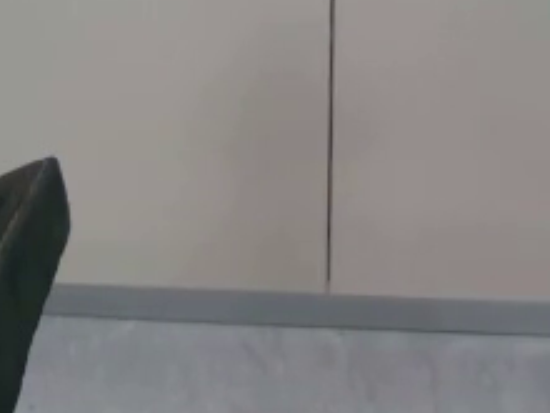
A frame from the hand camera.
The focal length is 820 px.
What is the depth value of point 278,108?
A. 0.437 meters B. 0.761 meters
B

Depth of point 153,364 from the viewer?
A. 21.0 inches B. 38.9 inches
B

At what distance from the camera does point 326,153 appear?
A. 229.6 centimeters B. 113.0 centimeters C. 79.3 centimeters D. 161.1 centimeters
C

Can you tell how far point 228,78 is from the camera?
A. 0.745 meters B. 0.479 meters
A

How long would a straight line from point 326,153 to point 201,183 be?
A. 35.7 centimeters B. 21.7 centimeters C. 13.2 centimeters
C

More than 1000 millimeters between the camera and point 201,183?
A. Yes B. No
B

